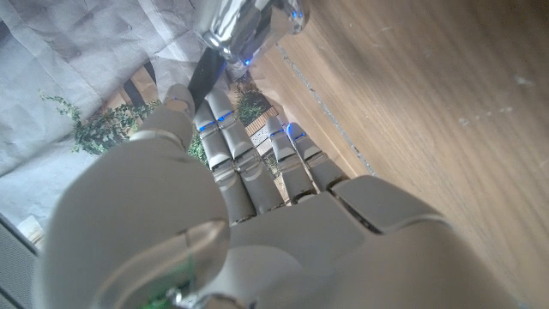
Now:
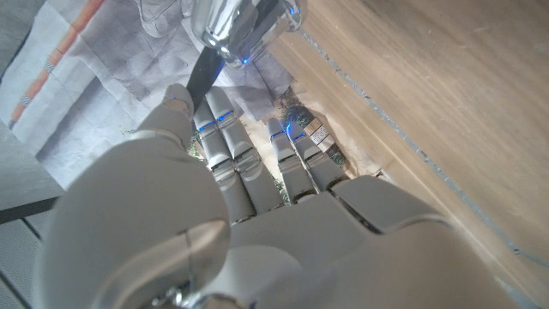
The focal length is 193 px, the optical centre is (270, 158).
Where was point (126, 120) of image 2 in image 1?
[48, 84]
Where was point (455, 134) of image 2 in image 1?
[376, 133]
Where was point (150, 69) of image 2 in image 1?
[82, 24]
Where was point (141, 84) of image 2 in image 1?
[70, 42]
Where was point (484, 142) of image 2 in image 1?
[395, 142]
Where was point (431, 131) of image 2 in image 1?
[361, 129]
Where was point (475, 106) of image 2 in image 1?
[388, 108]
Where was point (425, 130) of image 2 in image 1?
[357, 128]
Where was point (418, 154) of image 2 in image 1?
[353, 150]
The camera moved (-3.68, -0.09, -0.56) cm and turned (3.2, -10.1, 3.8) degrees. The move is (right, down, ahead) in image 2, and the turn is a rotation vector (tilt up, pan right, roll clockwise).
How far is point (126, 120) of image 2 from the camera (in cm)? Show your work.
Match in image 1: (48, 84)
Lens distortion: small, but non-square pixels can throw off triangulation
Depth: about 64.9 cm
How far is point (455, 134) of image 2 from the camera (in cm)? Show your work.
Match in image 1: (376, 133)
Lens distortion: small
Without the rotation = (376, 133) rotated by (-3.2, 10.1, -3.8) degrees = (423, 133)
Shift in x = 423 - 455 = -32 px
Pixels from centre = 423 - 270 = 153 px
Depth = (focal length * move right - pixels from centre * move ahead) / shift = (193 * (-3.68) - 153 * (-0.56)) / (-32) = (-710.24 - (-85.68)) / (-32) = -624.56 / (-32) = 19.5 cm
